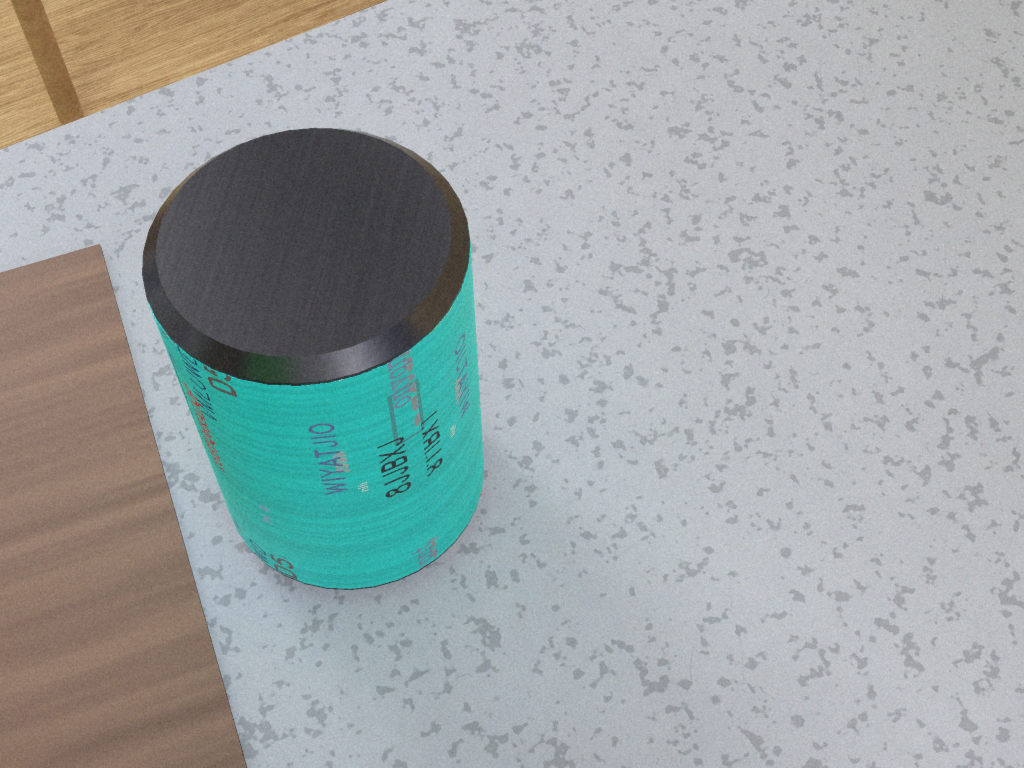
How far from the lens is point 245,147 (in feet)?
1.059

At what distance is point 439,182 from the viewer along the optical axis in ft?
1.041

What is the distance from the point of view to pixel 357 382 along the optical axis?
0.967 feet

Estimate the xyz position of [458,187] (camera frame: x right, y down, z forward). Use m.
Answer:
(-0.018, -0.066, 0.461)

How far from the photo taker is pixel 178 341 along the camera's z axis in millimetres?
297

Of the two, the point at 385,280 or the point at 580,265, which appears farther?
the point at 580,265

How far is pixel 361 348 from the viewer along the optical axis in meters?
0.291

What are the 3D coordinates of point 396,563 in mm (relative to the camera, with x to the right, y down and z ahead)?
(-31, 48, 368)

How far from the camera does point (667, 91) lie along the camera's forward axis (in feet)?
1.590

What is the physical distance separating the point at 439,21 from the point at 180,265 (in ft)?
0.766

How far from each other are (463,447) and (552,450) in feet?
0.187

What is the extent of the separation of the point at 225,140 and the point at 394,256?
193 mm

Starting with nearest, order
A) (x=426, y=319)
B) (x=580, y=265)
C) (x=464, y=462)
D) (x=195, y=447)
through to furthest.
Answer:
(x=426, y=319), (x=464, y=462), (x=195, y=447), (x=580, y=265)

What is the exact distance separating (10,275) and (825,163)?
0.270 metres

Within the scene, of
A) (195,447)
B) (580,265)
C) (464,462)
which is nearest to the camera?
(464,462)

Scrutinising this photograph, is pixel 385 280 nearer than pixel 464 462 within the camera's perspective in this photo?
Yes

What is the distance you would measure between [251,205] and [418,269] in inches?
1.70

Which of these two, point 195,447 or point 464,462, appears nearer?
point 464,462

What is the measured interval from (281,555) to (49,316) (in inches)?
4.91

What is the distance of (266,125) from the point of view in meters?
0.478

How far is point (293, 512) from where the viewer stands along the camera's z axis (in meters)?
0.341

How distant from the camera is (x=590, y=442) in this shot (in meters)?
0.405

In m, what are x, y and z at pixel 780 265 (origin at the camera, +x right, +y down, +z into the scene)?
(0.086, -0.038, 0.441)
